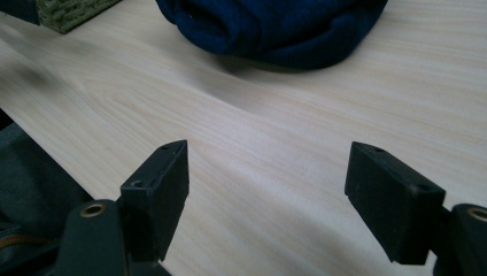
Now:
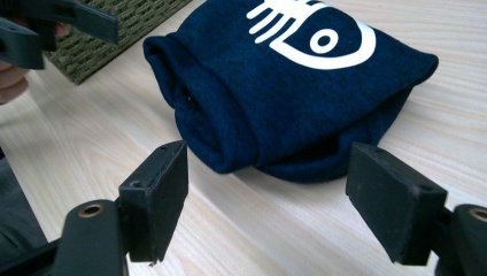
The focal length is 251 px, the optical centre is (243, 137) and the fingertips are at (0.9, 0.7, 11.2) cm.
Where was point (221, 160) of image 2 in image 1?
[227, 37]
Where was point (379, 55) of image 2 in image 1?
out of view
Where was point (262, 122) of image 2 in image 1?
[263, 7]
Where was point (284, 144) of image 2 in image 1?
[283, 25]
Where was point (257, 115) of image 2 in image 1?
[258, 3]
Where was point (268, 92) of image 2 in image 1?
out of view
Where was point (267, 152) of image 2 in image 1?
[268, 30]
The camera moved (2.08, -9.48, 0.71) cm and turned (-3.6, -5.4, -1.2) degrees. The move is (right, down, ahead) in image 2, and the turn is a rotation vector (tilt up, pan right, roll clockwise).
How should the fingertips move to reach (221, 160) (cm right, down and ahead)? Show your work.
In image 1: (227, 37)
Lens distortion: small
With the camera's turn undone = (227, 37) rotated by (3.6, 5.4, 1.2) degrees = (253, 18)
Parallax in y = 18 − 160 = -142 px
Pixels from centre = 18 − 137 = -119 px
Depth = (focal length × move down − pixels from centre × move ahead) ÷ parallax = (251 × (-9.48) − (-119) × 0.71) ÷ (-142) = (-2379.48 − (-84.49)) ÷ (-142) = -2294.99 ÷ (-142) = 16.2 cm
Right of the camera = (x − centre x) × depth ÷ focal length = (221 − 243) × 16.2 ÷ 251 = -1.4 cm
Down from the camera = (y − centre y) × depth ÷ focal length = (160 − 137) × 16.2 ÷ 251 = 1.5 cm
Offset = (right, down, depth) − fingertips = (-1.4, 1.5, 16.2) − (0.9, 0.7, 11.2) = (-2.3, 0.8, 5.0) cm
Between the fingers? no
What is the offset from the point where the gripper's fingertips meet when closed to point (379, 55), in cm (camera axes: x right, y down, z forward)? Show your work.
In image 1: out of view, so can't triangulate
Depth by eye ≈ 16.6 cm
Right of the camera = (x − centre x) × depth ÷ focal length = (379 − 243) × 16.6 ÷ 251 = 9.0 cm
Down from the camera = (y − centre y) × depth ÷ focal length = (55 − 137) × 16.6 ÷ 251 = -5.4 cm
Offset = (right, down, depth) − fingertips = (9.0, -5.4, 16.6) − (0.9, 0.7, 11.2) = (8.1, -6.1, 5.4) cm
Between the fingers? no
